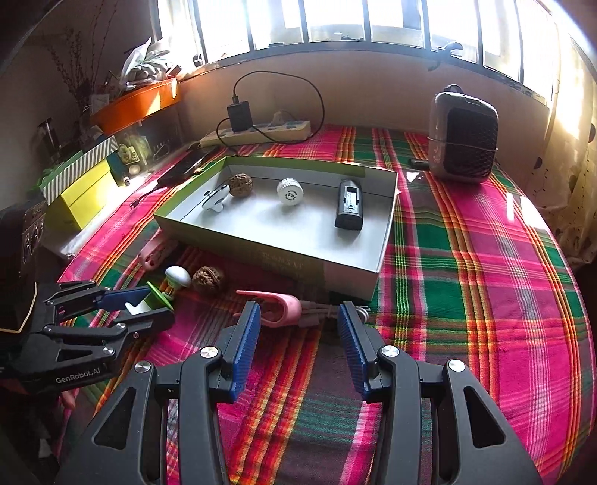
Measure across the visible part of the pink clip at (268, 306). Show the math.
True size ≈ 2.2 cm
Edges: (266, 326), (270, 292)
Apparent size = √((270 − 266)² + (326 − 292)²) = 34 px
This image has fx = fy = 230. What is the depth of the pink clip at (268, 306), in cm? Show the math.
Distance from the camera = focal length × true size ÷ apparent size = 230 × 2.2 ÷ 34 = 14.9 cm
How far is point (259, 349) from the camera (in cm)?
14.9
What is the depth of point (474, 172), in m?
0.25
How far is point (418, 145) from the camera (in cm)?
38.1
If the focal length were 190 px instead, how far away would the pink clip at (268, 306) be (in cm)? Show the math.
Distance from the camera = focal length × true size ÷ apparent size = 190 × 2.2 ÷ 34 = 12.3 cm
